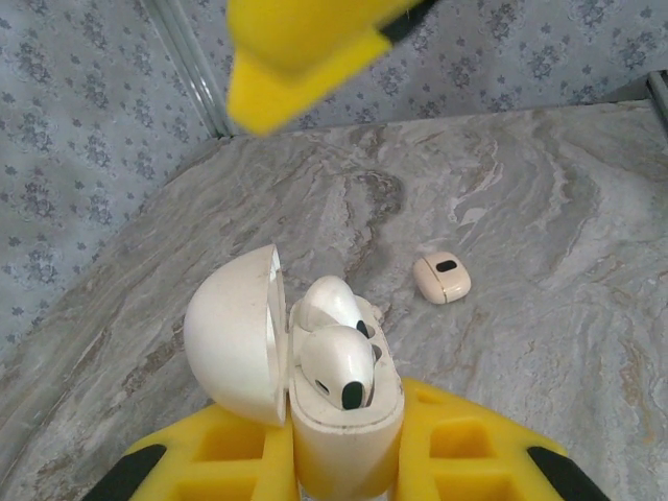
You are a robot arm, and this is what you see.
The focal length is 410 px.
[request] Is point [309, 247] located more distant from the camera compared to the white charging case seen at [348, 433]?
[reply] yes
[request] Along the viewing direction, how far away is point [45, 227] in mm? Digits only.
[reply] 525
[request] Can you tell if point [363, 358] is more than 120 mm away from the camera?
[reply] no
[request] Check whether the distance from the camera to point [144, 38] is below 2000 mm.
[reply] yes
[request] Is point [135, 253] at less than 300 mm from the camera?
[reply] no
